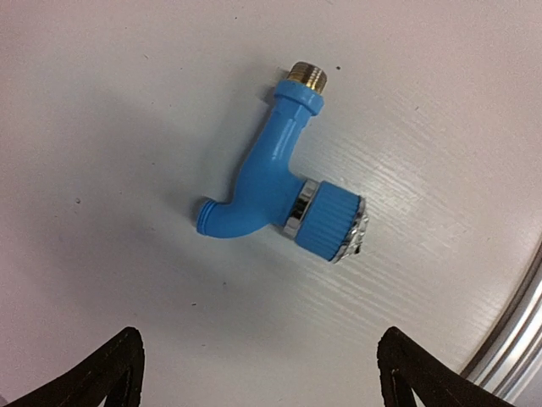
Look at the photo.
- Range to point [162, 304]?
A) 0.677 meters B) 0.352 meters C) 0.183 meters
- C
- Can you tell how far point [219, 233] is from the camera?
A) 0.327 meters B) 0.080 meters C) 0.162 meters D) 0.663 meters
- C
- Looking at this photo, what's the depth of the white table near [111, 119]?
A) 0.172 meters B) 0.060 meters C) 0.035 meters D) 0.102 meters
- A
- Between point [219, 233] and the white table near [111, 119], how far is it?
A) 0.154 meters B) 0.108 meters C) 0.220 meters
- B
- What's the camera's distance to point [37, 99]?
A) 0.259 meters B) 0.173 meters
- B
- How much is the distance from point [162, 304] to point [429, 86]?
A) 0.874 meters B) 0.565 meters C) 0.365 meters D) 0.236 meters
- D
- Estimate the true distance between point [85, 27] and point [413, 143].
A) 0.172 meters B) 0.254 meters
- B
